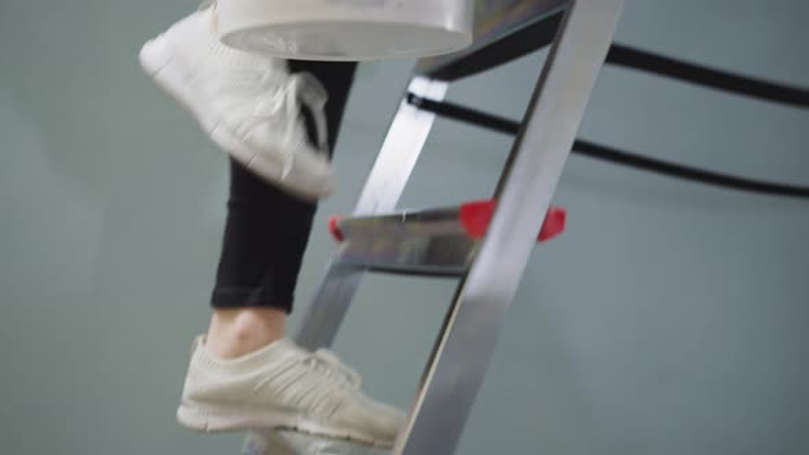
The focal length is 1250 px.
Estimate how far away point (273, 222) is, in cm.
138.1
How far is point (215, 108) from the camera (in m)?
1.27
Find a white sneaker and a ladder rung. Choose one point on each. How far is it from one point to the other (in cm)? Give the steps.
White sneaker: pixel (284, 395), depth ≈ 133.1 cm
Ladder rung: pixel (423, 239), depth ≈ 145.2 cm
Gap across the image ≈ 22.2 cm
Depth gap = 145.2 − 133.1 = 12.1 cm
Distance = √(gap across the image² + depth gap²) = √(22.2² + 12.1²) = 25.3 cm
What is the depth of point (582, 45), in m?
1.24
